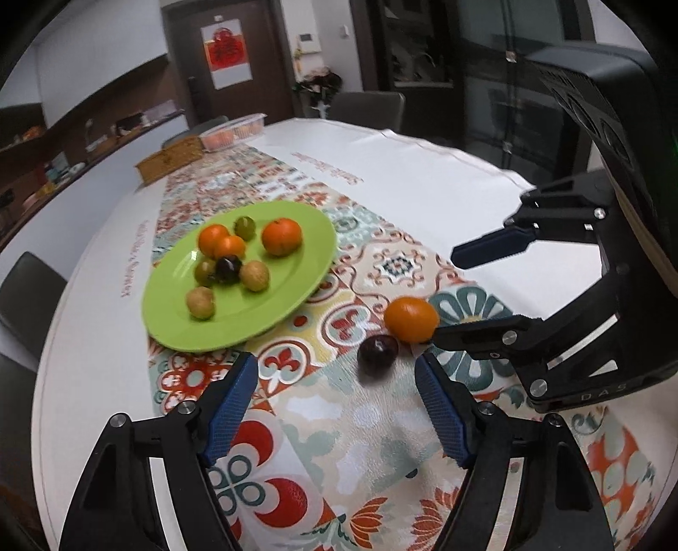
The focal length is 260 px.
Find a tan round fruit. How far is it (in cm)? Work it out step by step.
Pixel: (255, 276)
Opposite edges: (254, 260), (254, 291)
Apparent span = 291 − 260 = 31 px
Real span ≈ 2.7 cm
Distance = focal length × real span / apparent span = 260 × 2.7 / 31 = 22.6 cm
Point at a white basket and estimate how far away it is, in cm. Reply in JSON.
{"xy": [227, 134], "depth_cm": 75.4}
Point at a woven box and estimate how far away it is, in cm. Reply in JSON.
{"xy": [184, 151], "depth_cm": 72.5}
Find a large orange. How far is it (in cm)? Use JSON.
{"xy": [410, 318], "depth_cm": 16.2}
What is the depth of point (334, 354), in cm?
18.0
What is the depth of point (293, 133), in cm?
73.9
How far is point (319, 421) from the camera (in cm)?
14.7
